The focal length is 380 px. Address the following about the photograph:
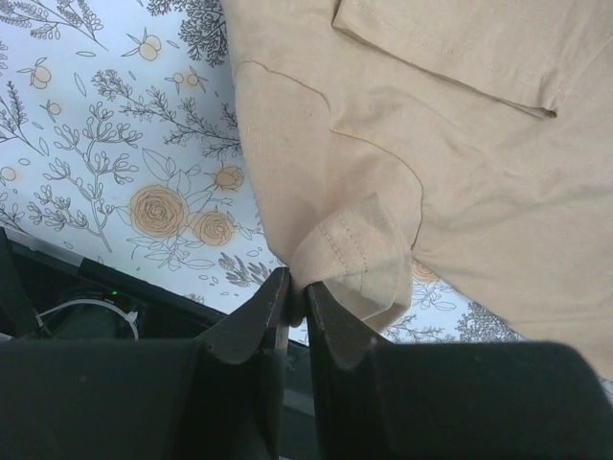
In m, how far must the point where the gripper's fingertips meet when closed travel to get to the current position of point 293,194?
0.045

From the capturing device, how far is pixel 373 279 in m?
0.149

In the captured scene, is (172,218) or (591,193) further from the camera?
(591,193)

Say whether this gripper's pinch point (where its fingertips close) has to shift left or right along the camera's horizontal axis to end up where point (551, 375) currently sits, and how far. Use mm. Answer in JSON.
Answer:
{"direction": "right", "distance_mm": 23}

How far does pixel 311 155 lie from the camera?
184mm

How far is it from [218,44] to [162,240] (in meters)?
0.138

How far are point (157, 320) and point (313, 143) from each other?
195 mm

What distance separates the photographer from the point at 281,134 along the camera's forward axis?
176mm

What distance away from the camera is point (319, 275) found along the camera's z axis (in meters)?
0.137

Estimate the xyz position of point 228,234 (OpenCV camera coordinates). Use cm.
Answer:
(-5.2, 0.1, 27.8)

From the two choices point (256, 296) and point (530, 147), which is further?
point (530, 147)

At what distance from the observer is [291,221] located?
0.172 m

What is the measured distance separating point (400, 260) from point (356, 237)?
0.84 inches

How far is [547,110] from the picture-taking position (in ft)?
0.861

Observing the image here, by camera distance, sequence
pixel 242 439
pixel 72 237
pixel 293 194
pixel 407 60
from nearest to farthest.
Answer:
pixel 242 439, pixel 293 194, pixel 407 60, pixel 72 237

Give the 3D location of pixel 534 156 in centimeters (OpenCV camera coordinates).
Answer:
(17.5, -5.7, 27.5)

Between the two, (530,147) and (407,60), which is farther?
(530,147)

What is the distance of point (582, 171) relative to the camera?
0.942 feet

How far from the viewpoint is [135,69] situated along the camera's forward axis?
0.765 ft

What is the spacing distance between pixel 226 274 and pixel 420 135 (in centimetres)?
17.1

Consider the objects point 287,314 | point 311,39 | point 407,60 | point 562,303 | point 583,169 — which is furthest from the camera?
point 562,303

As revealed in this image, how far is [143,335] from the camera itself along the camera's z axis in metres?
0.289

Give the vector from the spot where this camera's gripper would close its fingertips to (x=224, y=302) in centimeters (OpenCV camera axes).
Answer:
(-5.7, 3.6, 14.7)

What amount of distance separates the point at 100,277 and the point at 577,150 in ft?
1.215

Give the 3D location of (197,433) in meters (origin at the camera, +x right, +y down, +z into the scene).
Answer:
(-0.011, 0.022, 0.040)

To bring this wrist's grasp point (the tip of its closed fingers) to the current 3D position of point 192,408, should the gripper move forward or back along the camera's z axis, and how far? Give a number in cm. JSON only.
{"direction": "back", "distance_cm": 11.1}

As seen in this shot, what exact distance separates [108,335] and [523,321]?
34.4 centimetres
